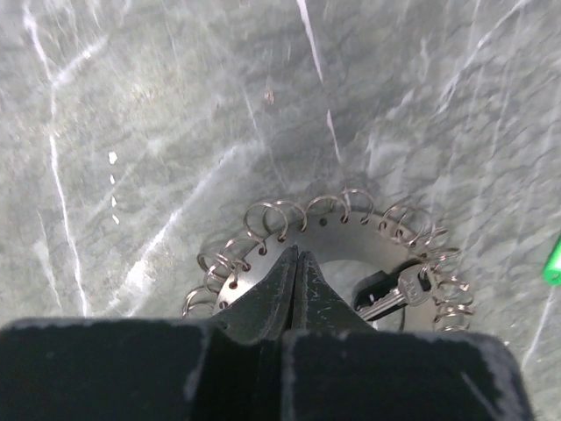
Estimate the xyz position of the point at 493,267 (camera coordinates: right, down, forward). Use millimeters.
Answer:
(133, 35, 223)

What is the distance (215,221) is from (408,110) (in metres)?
0.11

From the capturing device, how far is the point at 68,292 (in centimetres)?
19.3

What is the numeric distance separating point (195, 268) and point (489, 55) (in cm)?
18.5

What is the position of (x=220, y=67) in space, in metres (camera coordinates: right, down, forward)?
(-0.026, -0.063, 0.170)

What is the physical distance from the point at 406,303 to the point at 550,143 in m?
0.12

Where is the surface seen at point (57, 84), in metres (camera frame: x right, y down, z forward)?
(-0.092, -0.052, 0.165)

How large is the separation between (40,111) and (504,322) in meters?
0.28

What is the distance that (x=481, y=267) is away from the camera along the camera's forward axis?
0.728ft

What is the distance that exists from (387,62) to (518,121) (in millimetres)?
84

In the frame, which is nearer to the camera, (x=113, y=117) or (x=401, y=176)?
(x=113, y=117)

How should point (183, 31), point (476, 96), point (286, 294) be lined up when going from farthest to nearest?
point (476, 96) > point (183, 31) > point (286, 294)

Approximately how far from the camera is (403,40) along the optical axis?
0.18 m

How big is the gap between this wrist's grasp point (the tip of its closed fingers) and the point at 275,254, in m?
0.05

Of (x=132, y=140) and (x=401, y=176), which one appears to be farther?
(x=401, y=176)

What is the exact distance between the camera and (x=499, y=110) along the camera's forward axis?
192 mm

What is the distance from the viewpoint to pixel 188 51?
0.17m

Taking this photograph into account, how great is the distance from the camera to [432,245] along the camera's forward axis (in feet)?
0.69

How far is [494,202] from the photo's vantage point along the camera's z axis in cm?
20.9

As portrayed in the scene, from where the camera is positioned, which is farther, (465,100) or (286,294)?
(465,100)

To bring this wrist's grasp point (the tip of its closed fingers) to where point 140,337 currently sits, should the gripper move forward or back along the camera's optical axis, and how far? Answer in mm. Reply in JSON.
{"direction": "back", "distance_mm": 115}

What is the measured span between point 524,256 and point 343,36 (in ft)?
0.57

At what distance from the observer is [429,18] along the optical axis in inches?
6.85

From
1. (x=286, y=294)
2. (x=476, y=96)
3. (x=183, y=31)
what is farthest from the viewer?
(x=476, y=96)

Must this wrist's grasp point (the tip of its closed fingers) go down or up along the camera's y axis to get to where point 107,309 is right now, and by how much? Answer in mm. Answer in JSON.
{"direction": "down", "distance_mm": 32}

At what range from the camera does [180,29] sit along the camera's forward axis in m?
0.16

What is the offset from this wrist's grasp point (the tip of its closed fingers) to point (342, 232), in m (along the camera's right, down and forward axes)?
(0.025, -0.007, 0.049)
